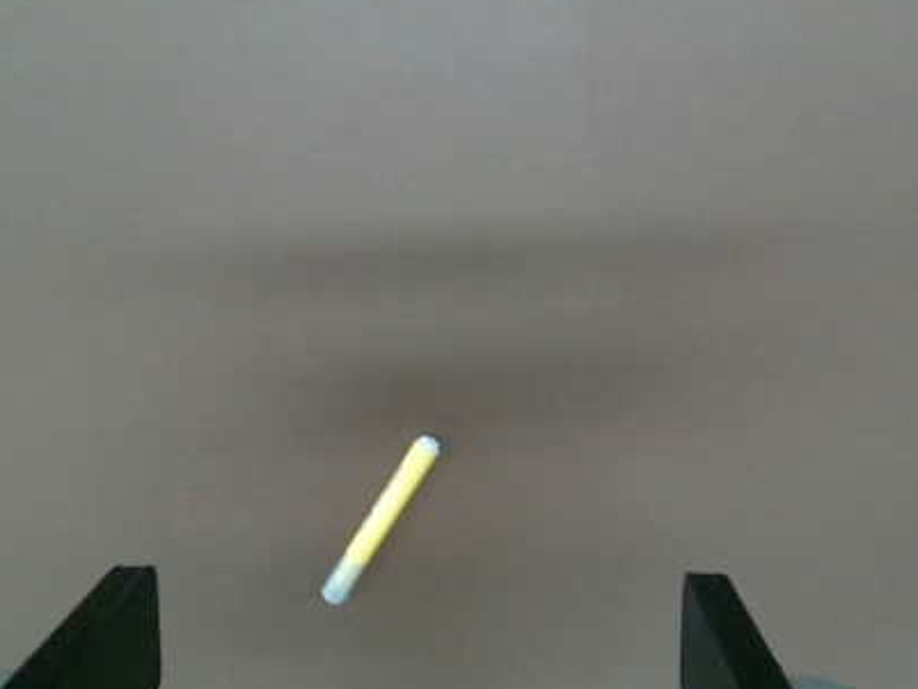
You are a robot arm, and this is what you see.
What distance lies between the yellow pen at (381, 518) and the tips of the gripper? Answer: approx. 42.6 centimeters
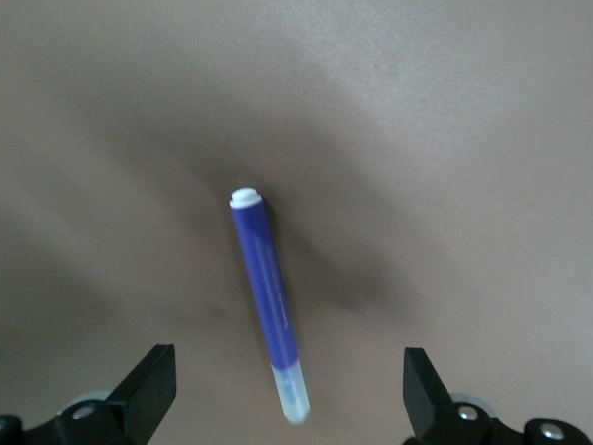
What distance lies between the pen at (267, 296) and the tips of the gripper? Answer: approx. 4.0 centimeters
